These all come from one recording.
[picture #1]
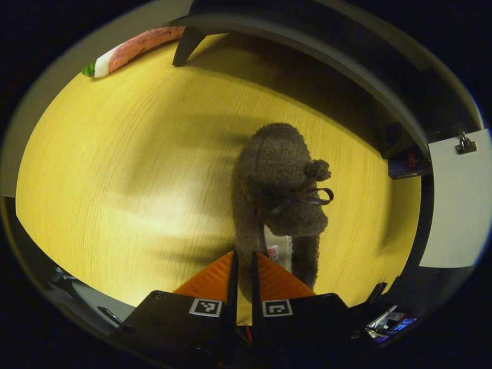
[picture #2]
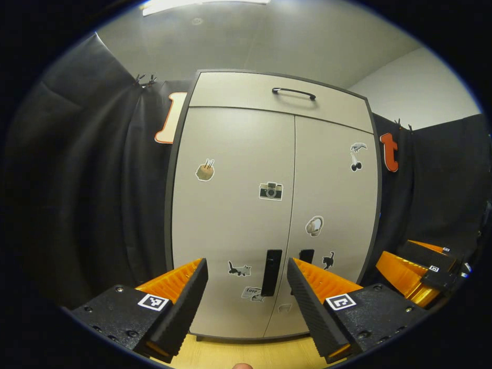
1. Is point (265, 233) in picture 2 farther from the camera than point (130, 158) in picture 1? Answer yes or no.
yes
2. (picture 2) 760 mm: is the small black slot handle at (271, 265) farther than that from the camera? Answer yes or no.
no
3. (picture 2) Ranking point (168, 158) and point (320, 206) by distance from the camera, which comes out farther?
point (168, 158)
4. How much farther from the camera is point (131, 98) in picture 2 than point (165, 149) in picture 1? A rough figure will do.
447 mm
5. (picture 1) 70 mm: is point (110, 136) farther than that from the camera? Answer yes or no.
yes
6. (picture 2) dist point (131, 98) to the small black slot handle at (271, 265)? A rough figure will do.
1017 mm
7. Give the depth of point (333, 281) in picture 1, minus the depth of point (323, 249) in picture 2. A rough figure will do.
-108 mm
